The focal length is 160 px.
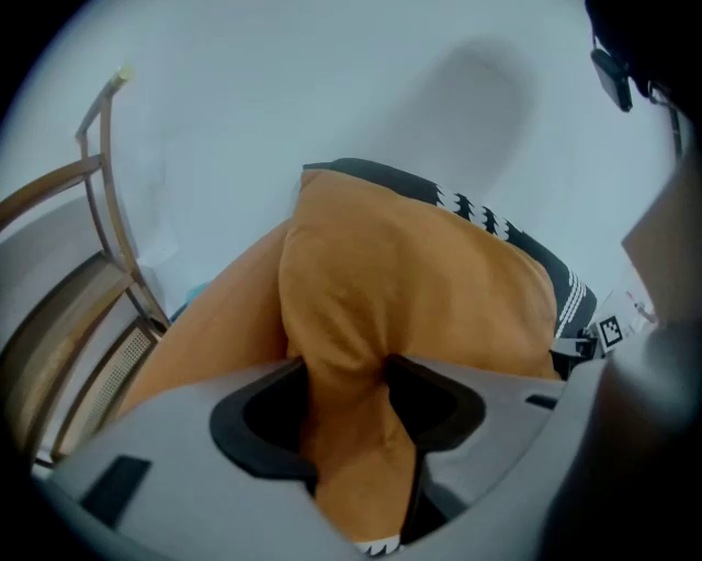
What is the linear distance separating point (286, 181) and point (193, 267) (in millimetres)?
366

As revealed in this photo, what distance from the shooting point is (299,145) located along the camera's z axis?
0.836ft

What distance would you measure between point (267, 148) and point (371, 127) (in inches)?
7.84

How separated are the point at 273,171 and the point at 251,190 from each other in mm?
63

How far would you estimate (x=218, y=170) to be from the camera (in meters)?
0.27

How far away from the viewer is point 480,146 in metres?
0.23

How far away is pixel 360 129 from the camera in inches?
9.31

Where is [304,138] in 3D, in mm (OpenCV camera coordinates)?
(-80, -250, 248)

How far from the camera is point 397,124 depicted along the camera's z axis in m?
0.23

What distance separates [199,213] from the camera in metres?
0.32

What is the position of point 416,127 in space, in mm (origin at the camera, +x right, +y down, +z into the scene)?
(122, -265, 226)

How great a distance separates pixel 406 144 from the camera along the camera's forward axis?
24.5 cm

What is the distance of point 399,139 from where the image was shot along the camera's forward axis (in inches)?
9.52

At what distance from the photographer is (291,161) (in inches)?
10.75

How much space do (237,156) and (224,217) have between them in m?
0.14

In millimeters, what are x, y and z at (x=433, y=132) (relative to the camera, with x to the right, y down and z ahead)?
(156, -263, 227)
